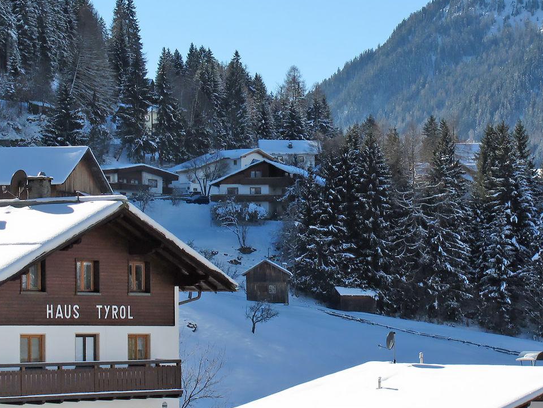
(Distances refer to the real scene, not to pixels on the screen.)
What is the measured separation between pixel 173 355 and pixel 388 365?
11.7 meters

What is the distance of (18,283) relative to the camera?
97.3ft

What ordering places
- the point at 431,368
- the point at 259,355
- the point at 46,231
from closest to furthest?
the point at 46,231 < the point at 431,368 < the point at 259,355

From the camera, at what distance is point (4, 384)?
28480mm

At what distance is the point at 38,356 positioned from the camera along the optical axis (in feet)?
98.9

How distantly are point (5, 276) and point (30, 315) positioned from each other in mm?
2072

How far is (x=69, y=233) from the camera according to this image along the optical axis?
97.8 feet

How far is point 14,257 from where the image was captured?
94.3ft

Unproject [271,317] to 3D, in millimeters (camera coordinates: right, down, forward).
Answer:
(-6, 6525, 72315)

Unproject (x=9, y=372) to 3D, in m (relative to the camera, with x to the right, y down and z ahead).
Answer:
(-5.95, 3.80, 28.62)

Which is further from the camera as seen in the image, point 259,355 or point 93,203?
point 259,355

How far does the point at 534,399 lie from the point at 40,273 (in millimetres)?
14664

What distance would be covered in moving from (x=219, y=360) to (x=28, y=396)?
107 feet

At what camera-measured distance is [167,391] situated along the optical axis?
32.3m

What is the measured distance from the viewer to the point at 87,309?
31.4m

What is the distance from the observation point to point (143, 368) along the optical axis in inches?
1252

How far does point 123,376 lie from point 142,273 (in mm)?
3068

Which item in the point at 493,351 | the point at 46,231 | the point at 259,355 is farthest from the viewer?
the point at 493,351

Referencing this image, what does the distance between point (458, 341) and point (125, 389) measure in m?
49.3

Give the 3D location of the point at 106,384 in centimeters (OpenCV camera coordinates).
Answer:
(-404, 440, 3083)

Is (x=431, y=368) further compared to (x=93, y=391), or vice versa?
(x=431, y=368)

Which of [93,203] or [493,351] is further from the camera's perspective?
[493,351]

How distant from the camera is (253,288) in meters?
80.3
